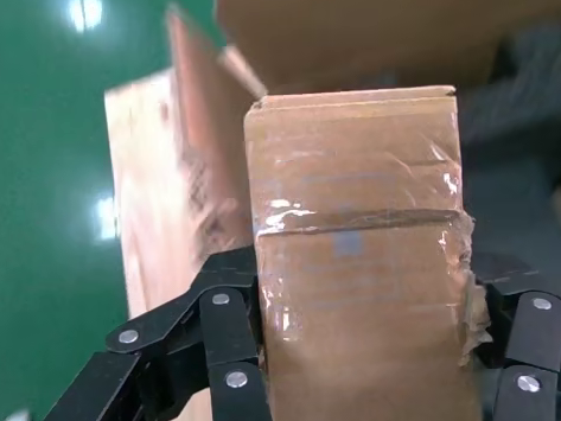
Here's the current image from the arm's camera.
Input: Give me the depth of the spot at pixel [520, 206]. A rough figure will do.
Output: 0.43 meters
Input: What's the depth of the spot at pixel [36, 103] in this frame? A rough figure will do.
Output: 0.58 meters
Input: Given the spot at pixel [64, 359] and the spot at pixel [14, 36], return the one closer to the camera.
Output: the spot at pixel [64, 359]
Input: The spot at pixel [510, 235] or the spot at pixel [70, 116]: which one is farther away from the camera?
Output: the spot at pixel [70, 116]
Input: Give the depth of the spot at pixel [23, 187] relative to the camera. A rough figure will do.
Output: 0.57 meters
